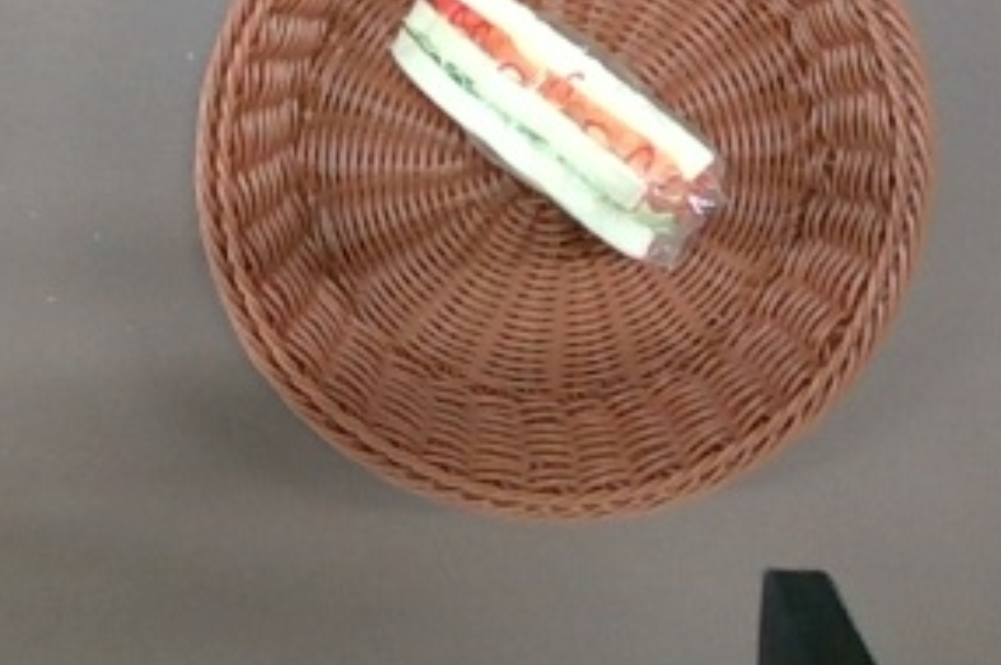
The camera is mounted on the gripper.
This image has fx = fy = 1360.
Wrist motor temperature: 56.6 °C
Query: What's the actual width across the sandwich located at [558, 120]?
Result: 53 mm
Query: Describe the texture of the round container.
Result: It has a woven wicker texture with strands radiating out from the centre and a braided rim.
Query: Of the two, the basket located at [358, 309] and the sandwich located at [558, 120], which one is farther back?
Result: the basket
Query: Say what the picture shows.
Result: The picture shows a sandwich in clear wrapping resting in a round wicker basket on a grey surface.
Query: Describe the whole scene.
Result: A round, brown woven basket sits on a plain grey surface, with a wrapped sandwich lying inside it. The top of the basket is cut off by the edge of the photo, and a dark gripper part pokes in at the bottom right.
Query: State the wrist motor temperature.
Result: The wrist motor temperature is 56.6 °C.
